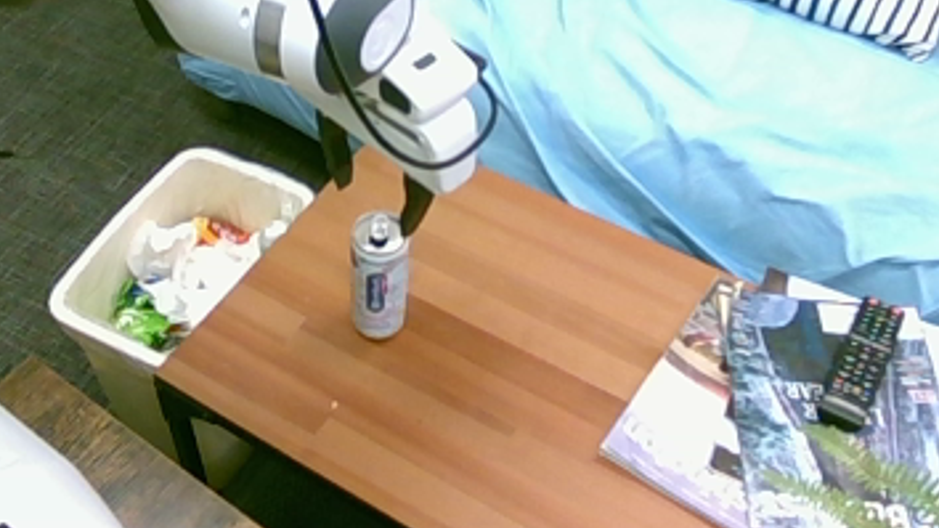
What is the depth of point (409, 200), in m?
0.89
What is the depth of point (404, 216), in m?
0.91
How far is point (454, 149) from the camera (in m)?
0.81
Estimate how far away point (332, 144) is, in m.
0.95
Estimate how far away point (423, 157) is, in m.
0.82
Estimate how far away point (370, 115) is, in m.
0.85
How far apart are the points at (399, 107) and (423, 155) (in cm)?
5.5
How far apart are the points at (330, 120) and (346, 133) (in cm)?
2.2
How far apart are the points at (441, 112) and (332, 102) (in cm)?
13.0
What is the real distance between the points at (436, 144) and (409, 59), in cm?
6.7
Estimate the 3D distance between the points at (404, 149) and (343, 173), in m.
0.14
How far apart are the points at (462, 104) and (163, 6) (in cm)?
24.0
